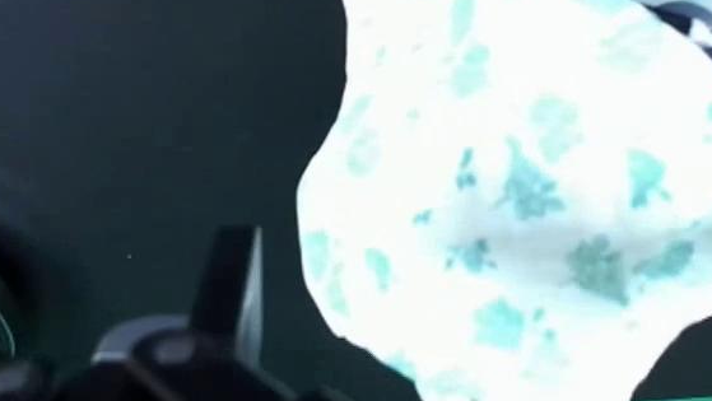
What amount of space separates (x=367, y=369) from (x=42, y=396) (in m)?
0.377

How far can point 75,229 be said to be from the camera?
1.346 ft

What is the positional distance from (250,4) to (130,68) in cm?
5.5

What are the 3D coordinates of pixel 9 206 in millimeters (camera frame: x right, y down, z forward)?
(-149, 3, 401)

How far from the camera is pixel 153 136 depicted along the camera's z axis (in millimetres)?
380

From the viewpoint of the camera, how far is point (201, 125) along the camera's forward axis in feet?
1.238

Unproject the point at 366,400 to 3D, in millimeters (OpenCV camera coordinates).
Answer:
(5, 104, 492)

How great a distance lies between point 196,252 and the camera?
0.421m

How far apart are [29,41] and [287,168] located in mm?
114

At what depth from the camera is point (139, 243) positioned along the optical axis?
0.417 meters

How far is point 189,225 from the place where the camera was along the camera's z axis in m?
0.411

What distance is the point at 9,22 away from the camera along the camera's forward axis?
1.134 ft

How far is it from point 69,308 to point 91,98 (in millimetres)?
121

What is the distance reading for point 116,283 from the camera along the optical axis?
431mm

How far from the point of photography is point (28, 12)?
13.53 inches

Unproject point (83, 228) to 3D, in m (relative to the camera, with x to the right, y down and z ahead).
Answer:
(-0.120, 0.012, 0.410)
